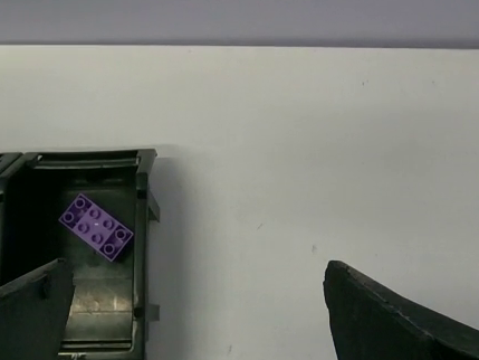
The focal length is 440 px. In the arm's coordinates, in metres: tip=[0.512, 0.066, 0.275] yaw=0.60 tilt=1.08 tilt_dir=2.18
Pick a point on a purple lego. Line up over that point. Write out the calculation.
Purple lego: pixel (85, 218)
Spot straight below the gripper: (214, 292)
Offset right in the image ≈ -0.115 m
Offset up in the image ≈ 0.064 m
Image right, in the arm's axes = (cos(yaw), sin(yaw)) = (cos(0.60), sin(0.60)) = (0.825, 0.565)
Image up, in the arm's axes = (-sin(yaw), cos(yaw)) = (-0.565, 0.825)
Move = offset right * image right + offset up * image up = -0.115 * (0.825, 0.565) + 0.064 * (-0.565, 0.825) = (-0.131, -0.012) m
Goal = tip + move = (0.512, 0.066) + (-0.131, -0.012) = (0.381, 0.054) m
Distance to move = sqrt((-0.131)^2 + (-0.012)^2) = 0.132 m
Lined up before the move (within 0.02 m)? 0.132 >= 0.02, so no
